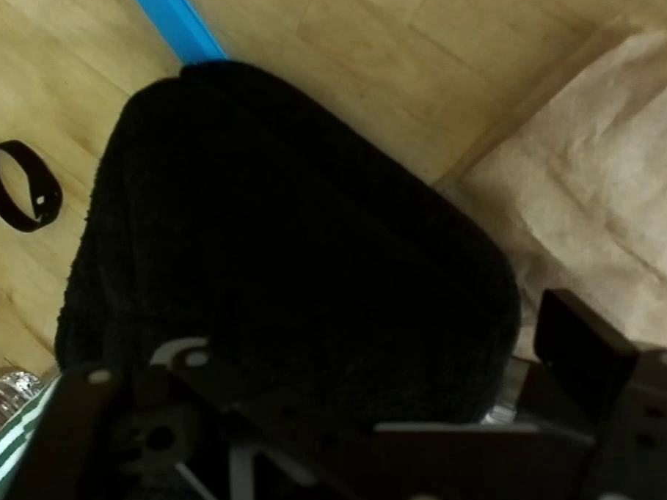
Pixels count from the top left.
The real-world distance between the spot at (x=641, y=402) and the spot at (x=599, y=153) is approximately 8.6 cm.
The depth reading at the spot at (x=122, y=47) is 23.0 cm.
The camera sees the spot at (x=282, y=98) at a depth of 18.6 cm.
